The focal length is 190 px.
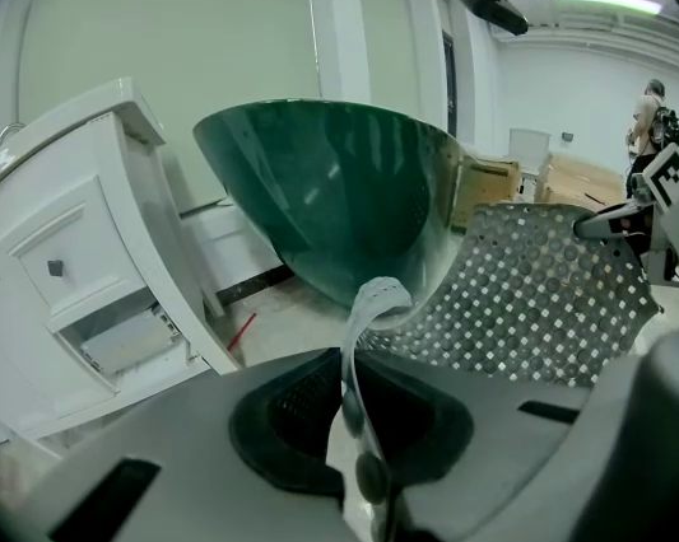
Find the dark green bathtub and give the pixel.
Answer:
(334, 191)

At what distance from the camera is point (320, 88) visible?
84.0cm

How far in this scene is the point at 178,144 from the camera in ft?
1.984

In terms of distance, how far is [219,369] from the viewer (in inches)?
16.96

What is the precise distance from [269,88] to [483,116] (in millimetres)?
2600

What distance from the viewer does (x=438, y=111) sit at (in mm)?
1223

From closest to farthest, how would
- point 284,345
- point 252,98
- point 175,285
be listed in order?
point 175,285
point 284,345
point 252,98

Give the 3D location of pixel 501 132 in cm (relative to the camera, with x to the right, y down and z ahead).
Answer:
(270.1, -226.0, 215.5)

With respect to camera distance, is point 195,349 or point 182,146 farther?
point 182,146

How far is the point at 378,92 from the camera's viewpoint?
1.021m

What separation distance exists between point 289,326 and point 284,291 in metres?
0.166

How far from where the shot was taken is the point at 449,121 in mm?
1718

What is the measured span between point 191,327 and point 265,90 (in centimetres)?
107.5

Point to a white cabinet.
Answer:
(66,300)

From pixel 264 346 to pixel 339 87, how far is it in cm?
123.7

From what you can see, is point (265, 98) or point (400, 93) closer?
point (265, 98)

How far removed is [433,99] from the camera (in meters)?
1.193

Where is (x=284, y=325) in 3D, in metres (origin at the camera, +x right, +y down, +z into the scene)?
(-0.162, 0.162, 0.559)

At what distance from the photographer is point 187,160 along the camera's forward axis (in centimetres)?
66.2
